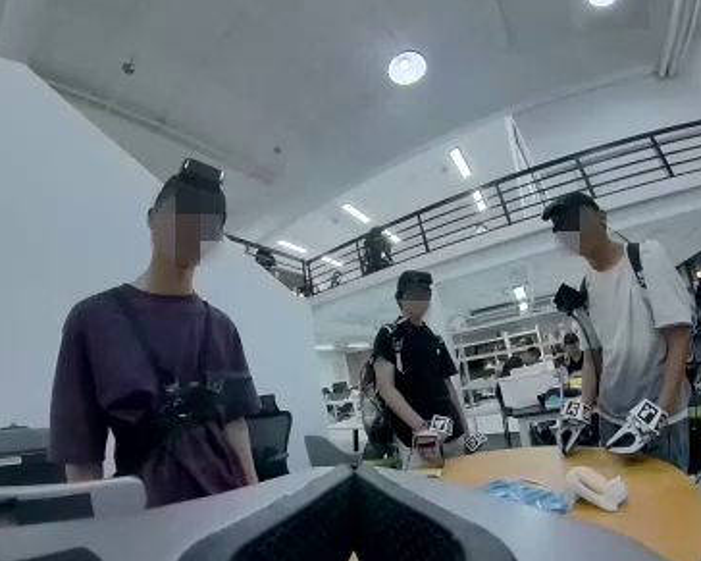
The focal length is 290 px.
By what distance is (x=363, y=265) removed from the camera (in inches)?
197.03

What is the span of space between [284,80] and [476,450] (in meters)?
5.081

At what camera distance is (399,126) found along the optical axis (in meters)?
4.731

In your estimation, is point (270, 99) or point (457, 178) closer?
point (270, 99)

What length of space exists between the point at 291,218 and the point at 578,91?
5788 millimetres

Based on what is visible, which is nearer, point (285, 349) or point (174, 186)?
point (174, 186)

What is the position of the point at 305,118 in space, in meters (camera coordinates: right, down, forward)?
(-0.761, -2.733, 4.676)

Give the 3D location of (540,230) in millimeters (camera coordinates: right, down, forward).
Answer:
(2420, -701, 3365)

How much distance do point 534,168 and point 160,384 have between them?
15.767ft

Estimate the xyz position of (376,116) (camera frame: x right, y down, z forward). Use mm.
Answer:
(416, -2760, 4662)

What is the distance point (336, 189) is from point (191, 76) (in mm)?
3230

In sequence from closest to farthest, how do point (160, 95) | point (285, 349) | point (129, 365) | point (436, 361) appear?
1. point (129, 365)
2. point (436, 361)
3. point (285, 349)
4. point (160, 95)

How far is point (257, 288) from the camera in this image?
270.5 centimetres

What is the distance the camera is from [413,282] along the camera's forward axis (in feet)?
4.525

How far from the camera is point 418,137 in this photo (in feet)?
15.929

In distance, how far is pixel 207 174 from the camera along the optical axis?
0.576 meters

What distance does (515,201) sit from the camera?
3915mm

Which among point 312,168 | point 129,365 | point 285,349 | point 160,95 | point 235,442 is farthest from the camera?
point 312,168

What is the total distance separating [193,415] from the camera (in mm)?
559

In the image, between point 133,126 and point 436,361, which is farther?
point 133,126

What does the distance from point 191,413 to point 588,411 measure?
1.234 metres

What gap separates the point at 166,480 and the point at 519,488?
2.666 feet

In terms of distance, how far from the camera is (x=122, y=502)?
10.1cm
